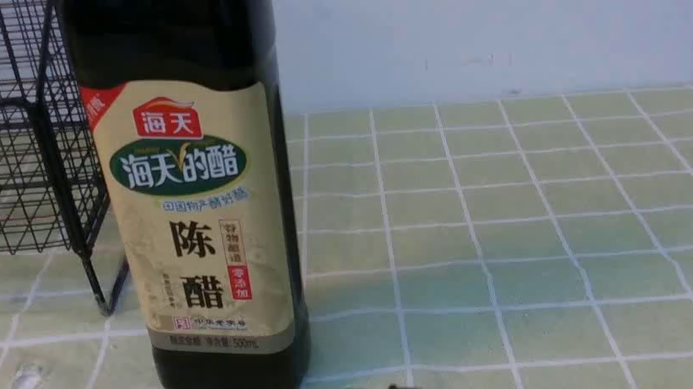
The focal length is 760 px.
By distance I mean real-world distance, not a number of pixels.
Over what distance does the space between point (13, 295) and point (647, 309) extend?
13.13 inches

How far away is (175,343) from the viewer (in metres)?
0.322

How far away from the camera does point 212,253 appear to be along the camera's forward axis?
292mm

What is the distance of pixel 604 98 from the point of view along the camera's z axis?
1.948ft

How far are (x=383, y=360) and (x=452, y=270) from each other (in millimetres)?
79

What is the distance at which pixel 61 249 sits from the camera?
453 mm

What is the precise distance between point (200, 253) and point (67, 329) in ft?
0.452

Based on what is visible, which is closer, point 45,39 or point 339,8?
point 45,39

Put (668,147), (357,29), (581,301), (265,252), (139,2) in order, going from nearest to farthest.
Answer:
(139,2) → (265,252) → (581,301) → (668,147) → (357,29)

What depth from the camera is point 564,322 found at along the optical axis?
0.372 metres

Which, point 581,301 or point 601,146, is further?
point 601,146

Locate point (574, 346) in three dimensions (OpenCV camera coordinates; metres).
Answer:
(0.108, 0.072, 0.358)

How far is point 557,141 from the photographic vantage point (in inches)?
21.11

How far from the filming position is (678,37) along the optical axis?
588 mm

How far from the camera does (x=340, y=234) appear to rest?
45.1 centimetres

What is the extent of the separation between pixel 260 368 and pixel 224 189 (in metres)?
0.090

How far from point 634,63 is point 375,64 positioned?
0.200m

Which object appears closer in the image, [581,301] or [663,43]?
[581,301]

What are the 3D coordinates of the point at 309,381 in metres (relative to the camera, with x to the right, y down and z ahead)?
(-0.017, 0.086, 0.347)

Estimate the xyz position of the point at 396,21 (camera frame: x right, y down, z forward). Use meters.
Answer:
(0.037, -0.127, 0.574)

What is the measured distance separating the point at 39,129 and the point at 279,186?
0.120m

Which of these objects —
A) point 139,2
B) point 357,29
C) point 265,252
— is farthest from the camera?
point 357,29

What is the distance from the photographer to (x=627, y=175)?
1.605 feet
